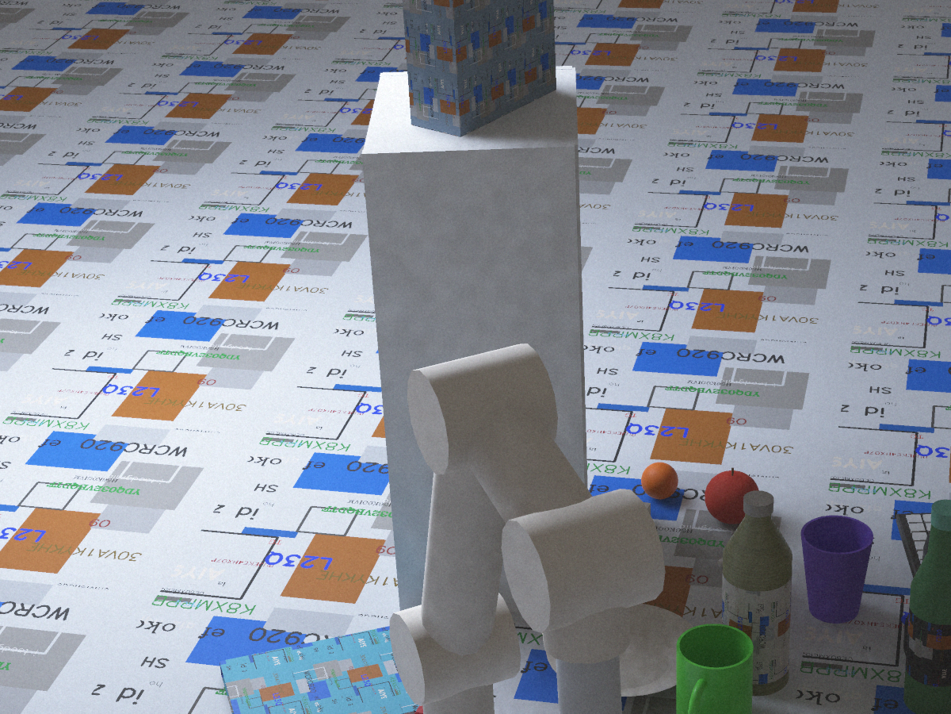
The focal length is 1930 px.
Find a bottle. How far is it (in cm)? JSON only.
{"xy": [760, 591], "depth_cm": 193.0}
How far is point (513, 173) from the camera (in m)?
1.902
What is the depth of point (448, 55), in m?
1.891
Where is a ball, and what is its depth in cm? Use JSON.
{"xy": [659, 480], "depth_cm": 231.0}
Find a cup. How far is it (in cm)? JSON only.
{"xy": [835, 566], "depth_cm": 205.0}
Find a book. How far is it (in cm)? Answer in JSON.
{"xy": [319, 678], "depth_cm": 202.4}
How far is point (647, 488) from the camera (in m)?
2.319
